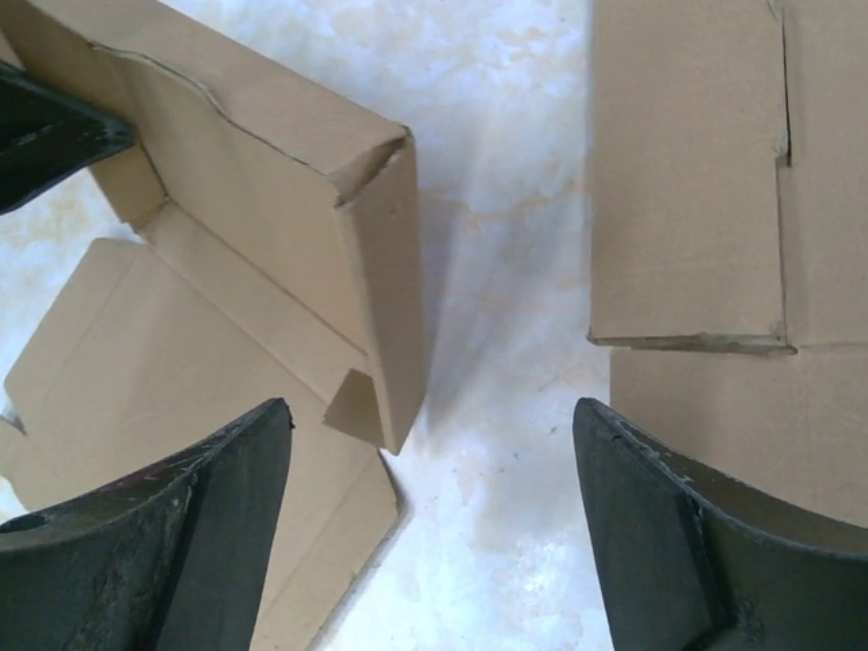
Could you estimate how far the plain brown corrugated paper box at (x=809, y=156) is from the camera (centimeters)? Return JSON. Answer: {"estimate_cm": 18.4}
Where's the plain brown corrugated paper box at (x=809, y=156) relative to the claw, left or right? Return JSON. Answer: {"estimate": "right"}
